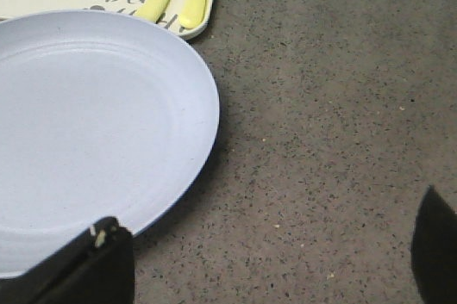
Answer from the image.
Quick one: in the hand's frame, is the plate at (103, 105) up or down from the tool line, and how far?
Move the gripper 0.030 meters down.
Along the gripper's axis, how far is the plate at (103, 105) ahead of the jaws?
Still 0.221 meters.
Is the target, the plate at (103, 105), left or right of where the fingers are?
My answer: left.
